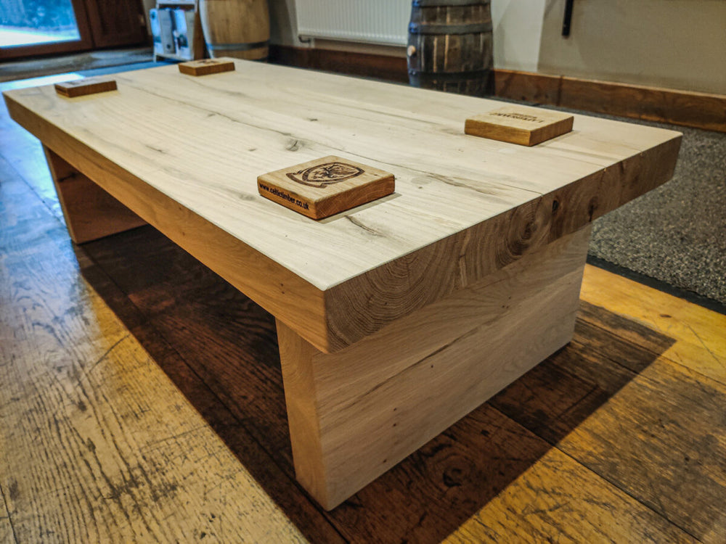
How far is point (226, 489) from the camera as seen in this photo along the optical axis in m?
0.73

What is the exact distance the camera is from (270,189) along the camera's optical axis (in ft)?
2.11

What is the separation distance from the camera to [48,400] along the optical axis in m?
0.92

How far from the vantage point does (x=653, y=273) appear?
1.24 metres

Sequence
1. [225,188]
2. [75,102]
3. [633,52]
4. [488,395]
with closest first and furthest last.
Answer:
[225,188] < [488,395] < [75,102] < [633,52]

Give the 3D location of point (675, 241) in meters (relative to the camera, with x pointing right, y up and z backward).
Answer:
(0.76, 0.07, -1.35)

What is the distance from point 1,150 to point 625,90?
2.51 metres

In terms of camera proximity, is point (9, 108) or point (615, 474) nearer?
point (615, 474)

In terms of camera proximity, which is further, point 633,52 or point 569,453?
point 633,52

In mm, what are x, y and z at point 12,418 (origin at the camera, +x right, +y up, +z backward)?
(-556, -232, -885)

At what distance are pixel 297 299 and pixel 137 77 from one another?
1266 millimetres

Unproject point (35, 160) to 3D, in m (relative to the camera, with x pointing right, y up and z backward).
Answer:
(-1.33, 0.45, -2.26)

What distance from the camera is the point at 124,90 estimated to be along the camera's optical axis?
1334 millimetres

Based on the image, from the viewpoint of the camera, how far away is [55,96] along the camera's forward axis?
1.30 m

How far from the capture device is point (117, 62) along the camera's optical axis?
459 cm

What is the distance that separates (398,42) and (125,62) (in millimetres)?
2941

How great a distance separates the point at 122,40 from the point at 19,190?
13.1 feet

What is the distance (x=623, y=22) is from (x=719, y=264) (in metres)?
0.96

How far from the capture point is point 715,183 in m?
1.40

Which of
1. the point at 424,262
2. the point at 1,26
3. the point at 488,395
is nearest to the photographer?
the point at 424,262

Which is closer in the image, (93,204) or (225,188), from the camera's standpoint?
(225,188)

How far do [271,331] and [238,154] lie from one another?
1.28 feet

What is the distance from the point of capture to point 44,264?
4.60 ft
